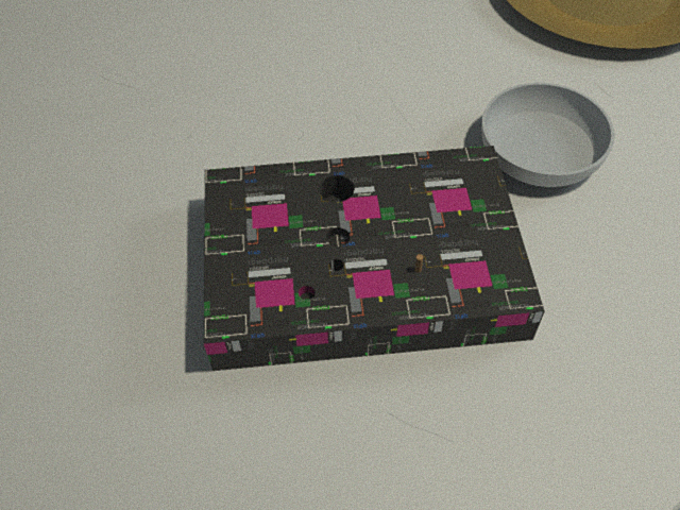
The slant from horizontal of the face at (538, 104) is 57 degrees.
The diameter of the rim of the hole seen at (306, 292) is 1.1 cm.
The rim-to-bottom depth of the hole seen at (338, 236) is 0.8 cm.
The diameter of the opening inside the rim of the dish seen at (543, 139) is 9.4 cm.
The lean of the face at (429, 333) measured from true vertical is 0 degrees.
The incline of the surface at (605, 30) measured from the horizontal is 17 degrees.
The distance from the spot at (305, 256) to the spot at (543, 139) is 22.8 cm.
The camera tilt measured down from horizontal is 54 degrees.
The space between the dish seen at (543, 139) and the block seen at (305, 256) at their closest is 0.4 cm.
